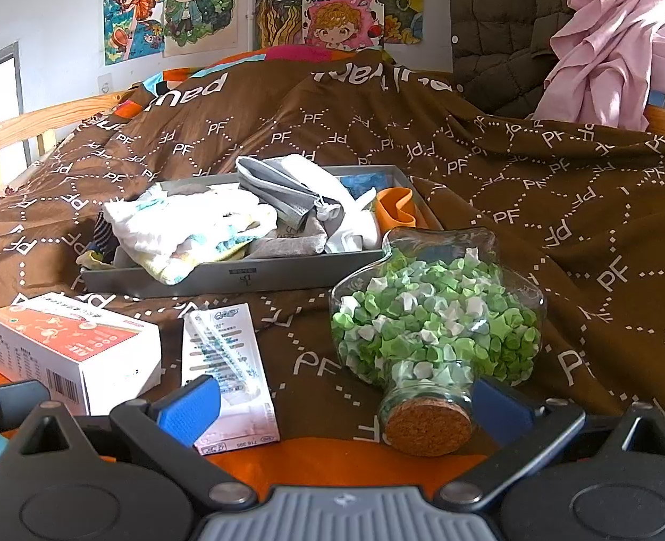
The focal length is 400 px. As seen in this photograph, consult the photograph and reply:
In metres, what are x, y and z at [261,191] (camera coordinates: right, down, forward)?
(-0.067, -0.074, 0.361)

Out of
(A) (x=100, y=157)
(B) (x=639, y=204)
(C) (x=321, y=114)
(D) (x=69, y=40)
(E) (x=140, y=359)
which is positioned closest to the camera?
(E) (x=140, y=359)

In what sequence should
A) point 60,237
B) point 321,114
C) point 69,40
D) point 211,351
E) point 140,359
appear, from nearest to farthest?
point 140,359 → point 211,351 → point 60,237 → point 321,114 → point 69,40

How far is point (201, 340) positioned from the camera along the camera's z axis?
0.856 feet

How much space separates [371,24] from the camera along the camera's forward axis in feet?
3.450

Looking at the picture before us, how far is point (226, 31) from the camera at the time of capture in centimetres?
107.5

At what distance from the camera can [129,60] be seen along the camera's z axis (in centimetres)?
111.0

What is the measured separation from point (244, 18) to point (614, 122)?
1.116m

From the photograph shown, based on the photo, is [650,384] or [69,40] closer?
[650,384]

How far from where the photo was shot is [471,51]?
79.9 cm

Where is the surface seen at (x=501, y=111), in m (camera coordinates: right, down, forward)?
(0.361, -0.348, 0.745)

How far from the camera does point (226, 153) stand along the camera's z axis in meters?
0.640

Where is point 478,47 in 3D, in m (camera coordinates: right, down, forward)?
(0.338, -0.533, 0.776)

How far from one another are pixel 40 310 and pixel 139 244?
105 mm

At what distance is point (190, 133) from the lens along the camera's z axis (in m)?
0.656

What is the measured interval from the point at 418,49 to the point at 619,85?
0.834 m

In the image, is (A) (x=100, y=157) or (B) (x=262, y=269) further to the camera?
(A) (x=100, y=157)

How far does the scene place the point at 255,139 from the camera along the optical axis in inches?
25.07

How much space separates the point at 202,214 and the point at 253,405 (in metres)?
0.188

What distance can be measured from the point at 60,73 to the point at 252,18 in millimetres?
808

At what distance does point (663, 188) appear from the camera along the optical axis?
27.6 cm

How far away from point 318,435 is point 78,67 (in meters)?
1.570

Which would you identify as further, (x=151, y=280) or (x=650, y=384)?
(x=151, y=280)
